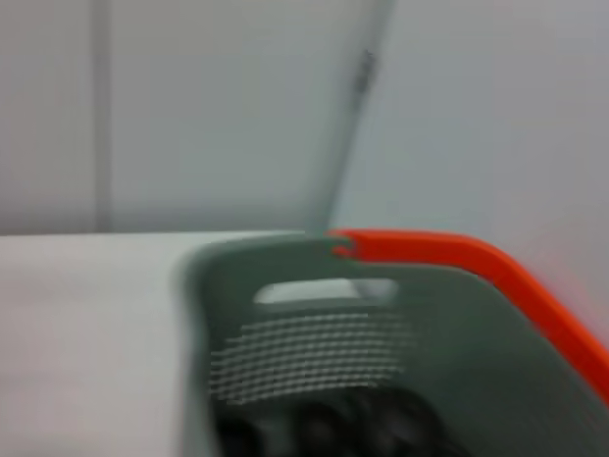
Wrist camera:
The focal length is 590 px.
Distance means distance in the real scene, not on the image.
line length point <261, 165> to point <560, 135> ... 34.7 cm.
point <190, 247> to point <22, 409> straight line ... 23.6 cm.
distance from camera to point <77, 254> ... 59.3 cm.
